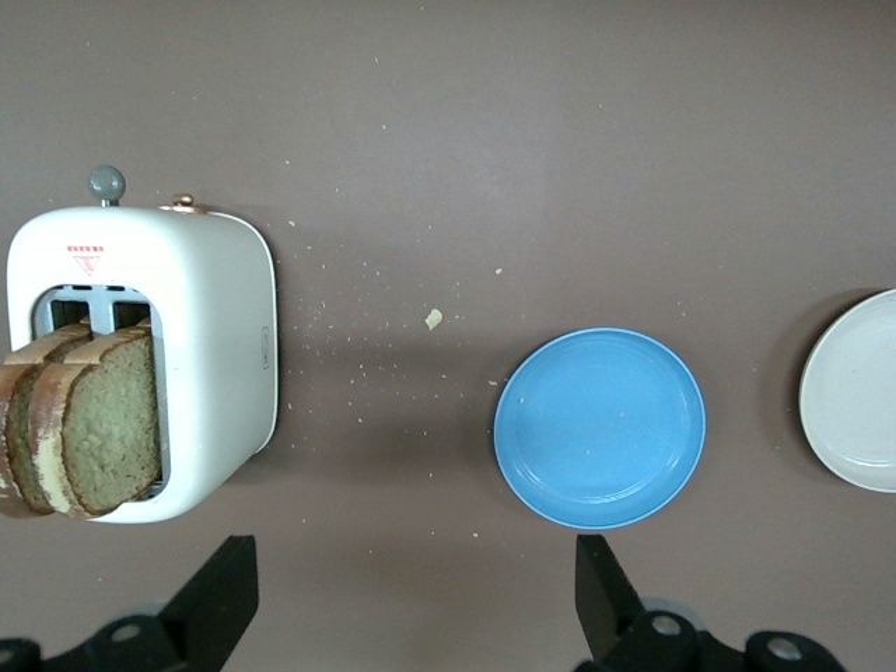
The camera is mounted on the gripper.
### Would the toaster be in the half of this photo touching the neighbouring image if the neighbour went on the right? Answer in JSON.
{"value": "no"}

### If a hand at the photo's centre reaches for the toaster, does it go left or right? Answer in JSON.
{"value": "left"}

